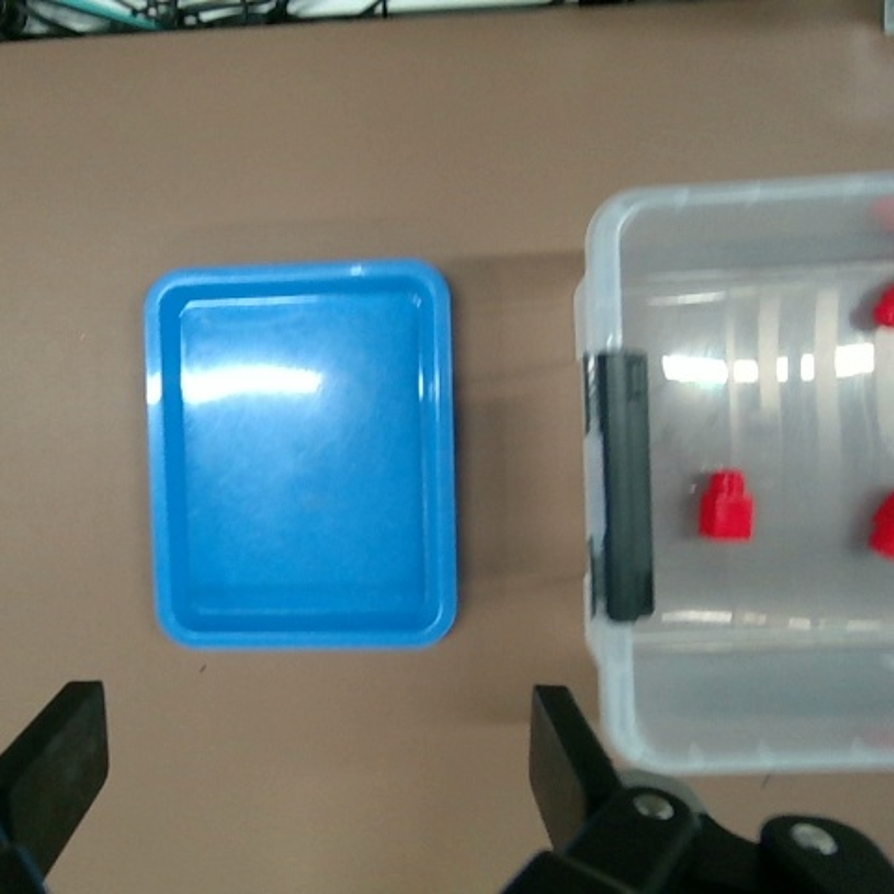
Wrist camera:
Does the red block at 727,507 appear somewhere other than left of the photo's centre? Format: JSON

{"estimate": "yes"}

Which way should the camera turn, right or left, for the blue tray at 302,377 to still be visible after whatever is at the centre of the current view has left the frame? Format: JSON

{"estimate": "left"}

